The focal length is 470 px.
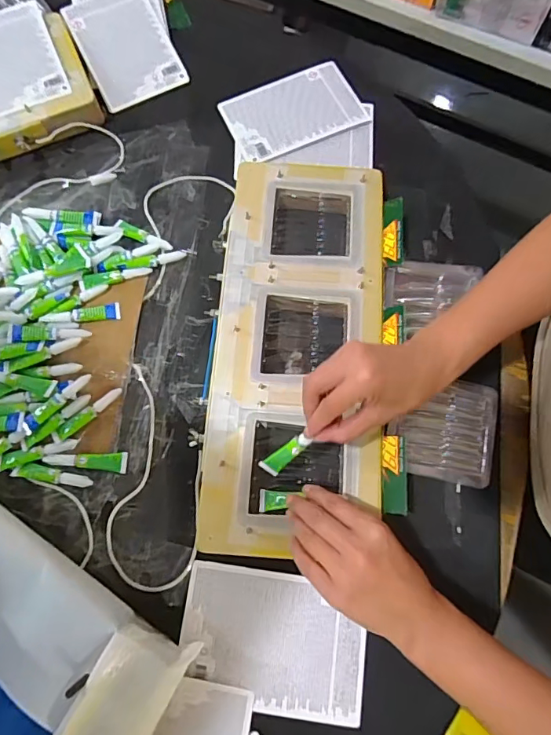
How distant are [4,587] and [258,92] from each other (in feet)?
2.030

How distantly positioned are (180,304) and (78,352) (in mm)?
121

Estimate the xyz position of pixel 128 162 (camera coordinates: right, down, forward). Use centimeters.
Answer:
(-18.6, -25.9, 59.8)

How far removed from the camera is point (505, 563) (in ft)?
1.519

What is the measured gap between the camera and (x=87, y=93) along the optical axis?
1.909 ft

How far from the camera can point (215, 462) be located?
44.8 centimetres

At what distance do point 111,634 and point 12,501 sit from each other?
189 mm

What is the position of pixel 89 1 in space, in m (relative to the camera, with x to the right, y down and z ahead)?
(-0.251, -0.495, 0.639)

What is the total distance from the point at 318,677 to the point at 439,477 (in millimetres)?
214

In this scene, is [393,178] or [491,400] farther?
[393,178]

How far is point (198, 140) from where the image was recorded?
1.989 feet

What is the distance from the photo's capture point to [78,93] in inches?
22.95

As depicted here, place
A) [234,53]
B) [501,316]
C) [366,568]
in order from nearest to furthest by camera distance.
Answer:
[366,568]
[501,316]
[234,53]

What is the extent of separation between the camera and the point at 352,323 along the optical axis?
19.63 inches

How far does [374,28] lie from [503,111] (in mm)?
236

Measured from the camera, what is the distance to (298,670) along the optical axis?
42.8 centimetres

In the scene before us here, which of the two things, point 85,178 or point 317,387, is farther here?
point 85,178

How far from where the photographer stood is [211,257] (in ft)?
1.820

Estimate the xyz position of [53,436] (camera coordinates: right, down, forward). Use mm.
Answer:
(-226, 71, 482)

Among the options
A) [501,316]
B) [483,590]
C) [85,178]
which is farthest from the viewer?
[85,178]

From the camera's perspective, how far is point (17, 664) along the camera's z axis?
13.81 inches

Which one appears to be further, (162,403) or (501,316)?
(162,403)

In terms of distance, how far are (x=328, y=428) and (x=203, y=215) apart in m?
0.325
